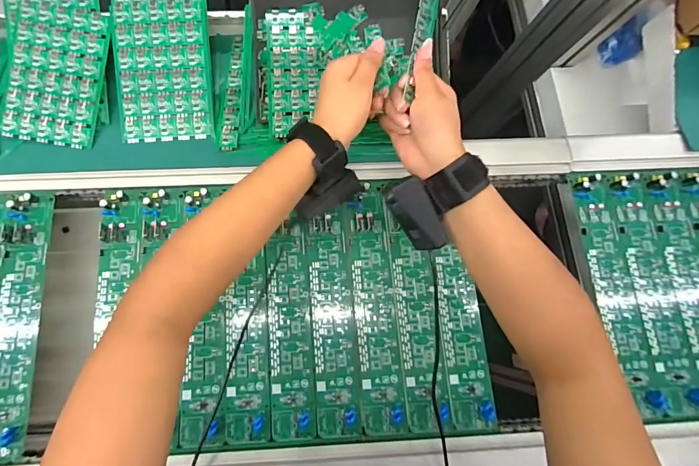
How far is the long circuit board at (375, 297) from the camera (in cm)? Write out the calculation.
Edge pixels: (362, 194), (386, 438)
True span ≈ 27.6 cm
Span in the image = √((386 − 362)² + (438 − 194)²) = 245 px
Focal length ≈ 390 px
Distance from the camera = focal length × true span / span in the image = 390 × 27.6 / 245 = 43.9 cm
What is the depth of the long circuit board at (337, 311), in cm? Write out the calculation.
Edge pixels: (327, 213), (340, 439)
True span ≈ 25.5 cm
Span in the image = √((340 − 327)² + (439 − 213)²) = 226 px
Distance from the camera = focal length × true span / span in the image = 390 × 25.5 / 226 = 44.0 cm
